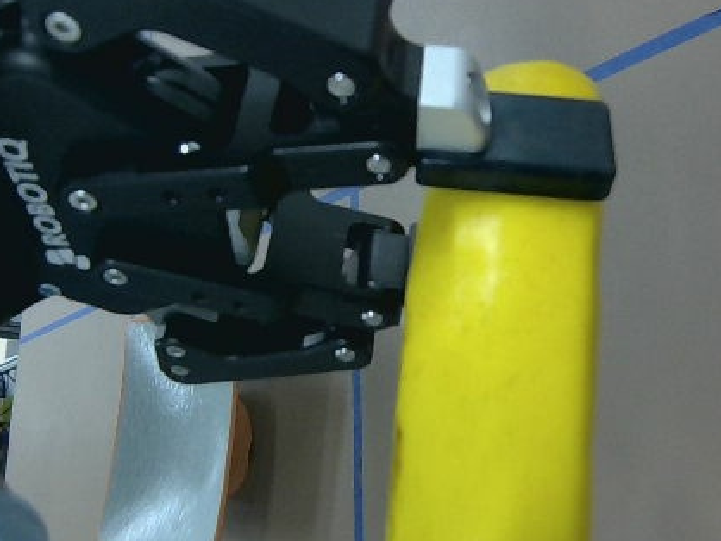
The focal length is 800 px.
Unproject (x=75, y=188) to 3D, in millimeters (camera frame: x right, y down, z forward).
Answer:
(-55, -16, 157)

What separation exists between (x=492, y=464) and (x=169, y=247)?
8.4 centimetres

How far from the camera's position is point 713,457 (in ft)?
1.214

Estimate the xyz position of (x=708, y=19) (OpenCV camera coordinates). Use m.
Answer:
(0.182, -0.132, 0.403)

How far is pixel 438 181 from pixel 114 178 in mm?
62

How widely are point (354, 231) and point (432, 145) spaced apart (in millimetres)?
60

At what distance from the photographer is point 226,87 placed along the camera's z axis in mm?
156

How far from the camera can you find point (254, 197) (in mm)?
152

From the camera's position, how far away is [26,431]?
1.135 metres

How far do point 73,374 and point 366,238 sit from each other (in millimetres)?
923

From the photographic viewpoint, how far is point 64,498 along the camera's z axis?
3.250ft

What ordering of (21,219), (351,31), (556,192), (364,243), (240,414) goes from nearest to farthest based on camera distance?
(351,31), (556,192), (21,219), (364,243), (240,414)

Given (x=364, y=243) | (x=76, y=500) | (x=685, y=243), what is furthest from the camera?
(x=76, y=500)

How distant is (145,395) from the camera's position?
28.57 inches

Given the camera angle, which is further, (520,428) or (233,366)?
(233,366)

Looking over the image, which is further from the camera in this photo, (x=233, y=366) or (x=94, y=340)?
(x=94, y=340)

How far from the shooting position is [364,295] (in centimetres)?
19.2

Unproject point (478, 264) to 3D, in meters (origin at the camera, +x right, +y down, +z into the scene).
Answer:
(0.022, -0.001, 0.148)

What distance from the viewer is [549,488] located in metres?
0.138

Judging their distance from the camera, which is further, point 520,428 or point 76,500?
point 76,500

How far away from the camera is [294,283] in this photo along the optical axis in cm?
19.1

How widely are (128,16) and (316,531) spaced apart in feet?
1.728

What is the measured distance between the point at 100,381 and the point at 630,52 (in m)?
0.740
